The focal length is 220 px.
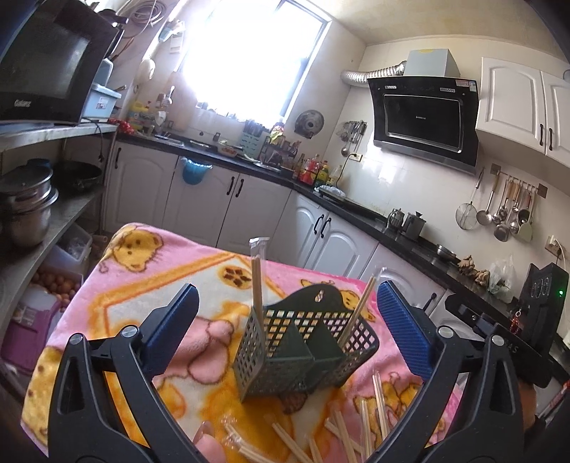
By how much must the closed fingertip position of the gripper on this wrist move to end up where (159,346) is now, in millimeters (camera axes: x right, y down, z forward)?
(-48, 11, -65)

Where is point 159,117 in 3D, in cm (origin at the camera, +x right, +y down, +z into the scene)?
(-86.0, -75.2, 119.7)

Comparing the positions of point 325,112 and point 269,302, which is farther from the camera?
point 325,112

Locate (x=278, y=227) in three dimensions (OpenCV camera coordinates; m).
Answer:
(-0.046, 0.000, 1.666)

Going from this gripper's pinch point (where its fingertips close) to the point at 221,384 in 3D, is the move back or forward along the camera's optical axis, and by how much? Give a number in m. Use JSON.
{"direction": "forward", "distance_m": 0.098}

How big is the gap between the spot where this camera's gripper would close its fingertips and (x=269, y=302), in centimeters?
34.7

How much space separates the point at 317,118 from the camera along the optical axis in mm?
1965

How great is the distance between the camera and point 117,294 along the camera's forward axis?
27.9cm

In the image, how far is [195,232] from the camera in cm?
139.3

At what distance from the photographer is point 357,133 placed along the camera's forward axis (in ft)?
6.075

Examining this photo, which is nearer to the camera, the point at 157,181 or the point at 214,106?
the point at 157,181

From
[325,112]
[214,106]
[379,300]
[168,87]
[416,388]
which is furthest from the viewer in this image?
[325,112]

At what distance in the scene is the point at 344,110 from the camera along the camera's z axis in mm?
2052

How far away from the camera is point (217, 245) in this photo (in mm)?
1514

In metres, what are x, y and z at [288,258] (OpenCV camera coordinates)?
(0.027, 0.217, 1.500)

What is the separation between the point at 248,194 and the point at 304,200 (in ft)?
1.241

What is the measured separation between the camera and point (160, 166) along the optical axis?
3.620 ft

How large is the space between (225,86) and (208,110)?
0.291m

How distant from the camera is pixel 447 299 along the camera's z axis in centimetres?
16.6

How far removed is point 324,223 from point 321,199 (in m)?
0.154

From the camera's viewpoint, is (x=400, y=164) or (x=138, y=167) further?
(x=400, y=164)

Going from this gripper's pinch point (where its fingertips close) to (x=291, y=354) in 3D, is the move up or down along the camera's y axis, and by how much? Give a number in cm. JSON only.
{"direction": "down", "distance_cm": 12.5}

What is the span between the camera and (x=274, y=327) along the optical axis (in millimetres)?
269

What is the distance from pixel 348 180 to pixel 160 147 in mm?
1530

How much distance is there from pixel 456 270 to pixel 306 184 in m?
1.291

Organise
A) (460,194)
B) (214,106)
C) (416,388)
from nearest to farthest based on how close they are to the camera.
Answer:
(416,388)
(460,194)
(214,106)

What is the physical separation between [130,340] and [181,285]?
0.371 m
